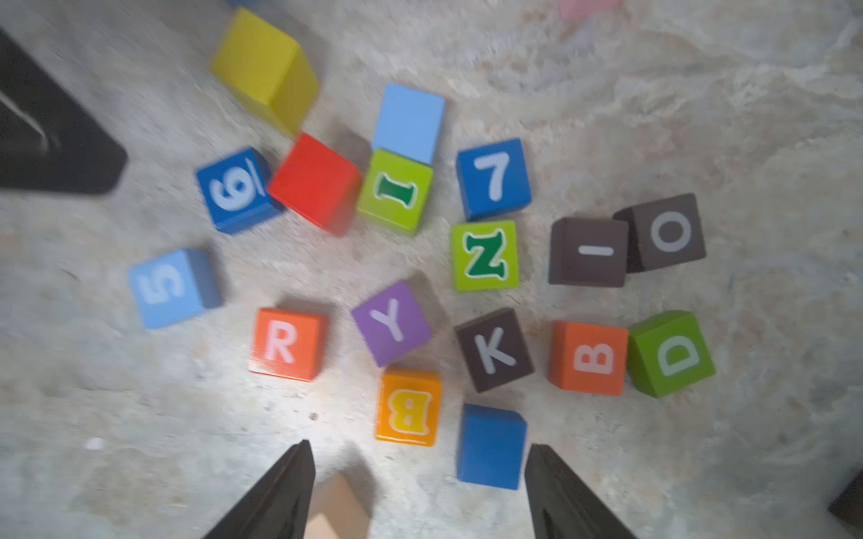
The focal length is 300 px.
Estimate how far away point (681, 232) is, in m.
0.14
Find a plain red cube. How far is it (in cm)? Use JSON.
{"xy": [316, 184], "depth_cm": 13.2}
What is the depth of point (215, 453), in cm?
16.2
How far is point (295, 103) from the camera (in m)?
0.15
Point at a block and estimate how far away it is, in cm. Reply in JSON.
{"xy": [172, 283], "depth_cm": 14.6}
